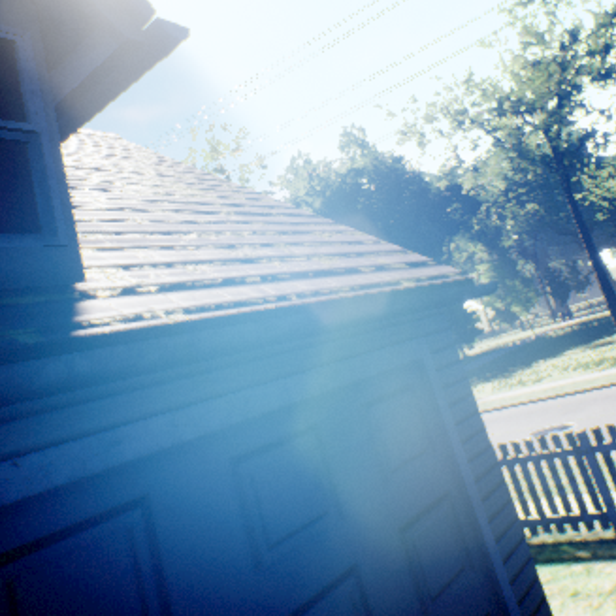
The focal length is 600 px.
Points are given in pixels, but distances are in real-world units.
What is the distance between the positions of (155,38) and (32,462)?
2.61 m

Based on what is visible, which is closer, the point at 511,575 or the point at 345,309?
the point at 345,309

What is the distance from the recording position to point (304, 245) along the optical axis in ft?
19.6

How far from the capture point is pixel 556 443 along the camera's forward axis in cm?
894

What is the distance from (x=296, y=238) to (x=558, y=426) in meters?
12.5

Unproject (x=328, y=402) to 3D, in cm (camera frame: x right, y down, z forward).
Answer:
(14, 65, 471)

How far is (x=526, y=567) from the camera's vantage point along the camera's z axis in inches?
242

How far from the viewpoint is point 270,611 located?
12.4ft

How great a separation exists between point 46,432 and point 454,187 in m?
62.2

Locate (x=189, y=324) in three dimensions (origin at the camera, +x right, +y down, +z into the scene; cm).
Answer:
(-68, 7, 348)

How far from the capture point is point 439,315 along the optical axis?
6422 mm

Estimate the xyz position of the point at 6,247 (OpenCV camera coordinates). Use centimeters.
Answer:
(-164, -34, 321)

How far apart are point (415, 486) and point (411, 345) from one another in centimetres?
120

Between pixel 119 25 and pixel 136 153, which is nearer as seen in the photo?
pixel 119 25

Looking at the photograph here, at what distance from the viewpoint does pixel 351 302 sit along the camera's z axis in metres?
4.84

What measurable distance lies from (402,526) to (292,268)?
6.90 feet

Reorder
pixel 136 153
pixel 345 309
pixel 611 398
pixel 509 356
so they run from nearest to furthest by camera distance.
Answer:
pixel 345 309 < pixel 136 153 < pixel 611 398 < pixel 509 356

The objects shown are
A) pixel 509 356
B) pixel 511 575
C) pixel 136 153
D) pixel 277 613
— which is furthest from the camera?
pixel 509 356

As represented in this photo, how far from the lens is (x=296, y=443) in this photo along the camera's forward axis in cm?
433

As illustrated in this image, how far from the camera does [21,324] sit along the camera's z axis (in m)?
2.84

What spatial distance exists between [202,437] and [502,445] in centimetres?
674

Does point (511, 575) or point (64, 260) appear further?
point (511, 575)

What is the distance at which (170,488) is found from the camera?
11.4 feet
